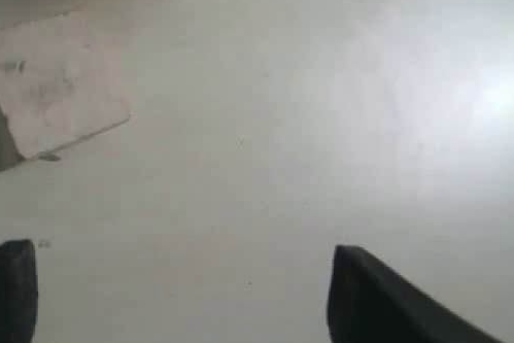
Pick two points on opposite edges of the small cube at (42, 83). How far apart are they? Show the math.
Physical size: about 3.9 cm
Edge pixels: (17, 25), (68, 144)
Size in pixels = sqrt((68 - 17)^2 + (144 - 25)^2) = 129 px
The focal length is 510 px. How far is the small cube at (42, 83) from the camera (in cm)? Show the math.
Distance from the camera = focal length * physical size / size in pixels = 510 * 3.9 / 129 = 15.4 cm
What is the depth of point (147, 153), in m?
0.21
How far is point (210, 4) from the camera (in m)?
0.24
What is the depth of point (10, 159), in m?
0.16
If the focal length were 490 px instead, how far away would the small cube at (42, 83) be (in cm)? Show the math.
Distance from the camera = focal length * physical size / size in pixels = 490 * 3.9 / 129 = 14.8 cm
